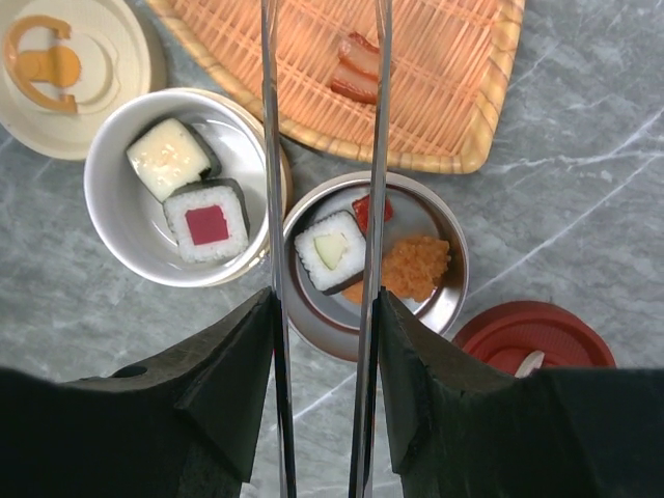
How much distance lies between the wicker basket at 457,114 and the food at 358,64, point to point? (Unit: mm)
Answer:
66 millimetres or so.
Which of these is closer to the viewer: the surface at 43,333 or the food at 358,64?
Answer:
Should be the food at 358,64.
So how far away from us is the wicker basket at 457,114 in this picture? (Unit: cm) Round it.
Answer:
Roughly 24 centimetres from the viewpoint.
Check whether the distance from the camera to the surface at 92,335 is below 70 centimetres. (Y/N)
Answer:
Y.
